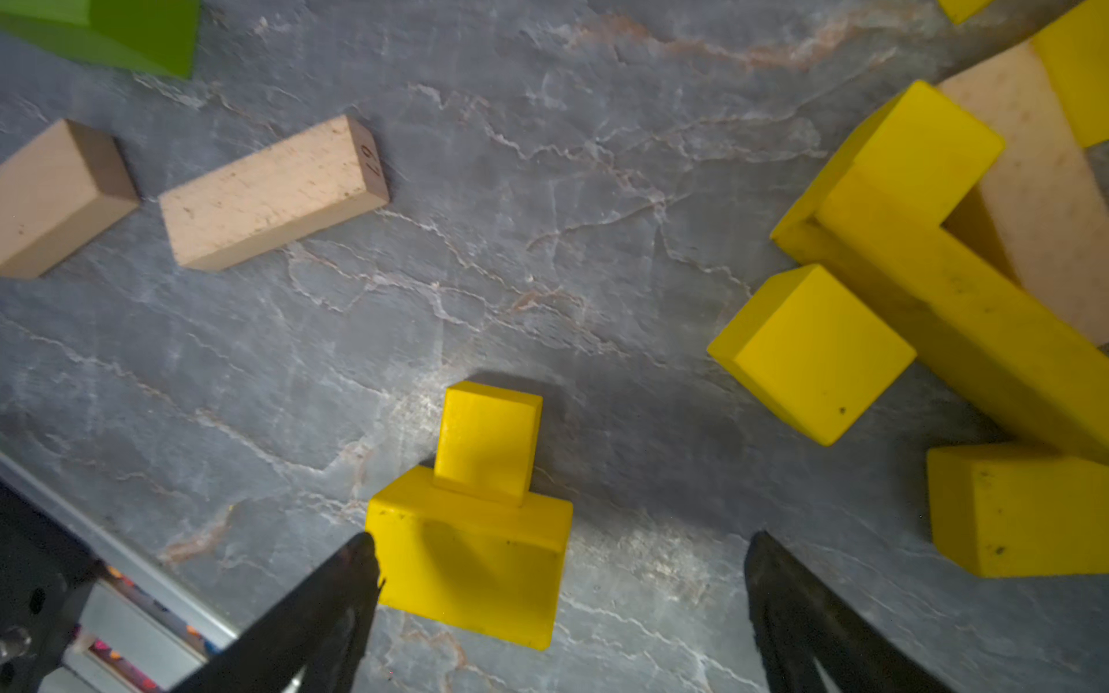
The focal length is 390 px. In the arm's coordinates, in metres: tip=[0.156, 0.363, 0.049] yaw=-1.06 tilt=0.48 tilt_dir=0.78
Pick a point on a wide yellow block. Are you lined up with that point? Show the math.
Wide yellow block: at (469, 565)
Going straight down, the gripper lands at: (567, 525)
Error right in the picture: about -0.027 m
Error up in the picture: about -0.009 m
Picture right, in the arm's axes = (cos(yaw), sin(yaw)) = (cos(-1.06), sin(-1.06)) = (0.489, -0.872)
Picture up, in the arm's axes = (-sin(yaw), cos(yaw)) = (0.872, 0.489)
Move = error right * picture right + error up * picture up = -0.027 * (0.489, -0.872) + (-0.009) * (0.872, 0.489) = (-0.021, 0.019) m
New position = tip + move = (0.156, 0.363) + (-0.021, 0.019) = (0.135, 0.382) m
Length of the move = sqrt((-0.021)^2 + 0.019^2) = 0.028 m
Lined up (within 0.02 m)? 0.028 >= 0.02, so no
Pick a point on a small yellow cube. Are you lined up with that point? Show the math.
Small yellow cube: at (487, 442)
Going straight down, the gripper lands at: (567, 525)
Error right in the picture: about -0.025 m
Error up in the picture: about 0.021 m
Picture right, in the arm's axes = (cos(yaw), sin(yaw)) = (cos(-1.06), sin(-1.06)) = (0.489, -0.872)
Picture up, in the arm's axes = (-sin(yaw), cos(yaw)) = (0.872, 0.489)
Move = error right * picture right + error up * picture up = -0.025 * (0.489, -0.872) + 0.021 * (0.872, 0.489) = (0.006, 0.032) m
New position = tip + move = (0.156, 0.363) + (0.006, 0.032) = (0.162, 0.395) m
Length of the move = sqrt(0.006^2 + 0.032^2) = 0.033 m
Lined up (within 0.02 m)? 0.033 >= 0.02, so no
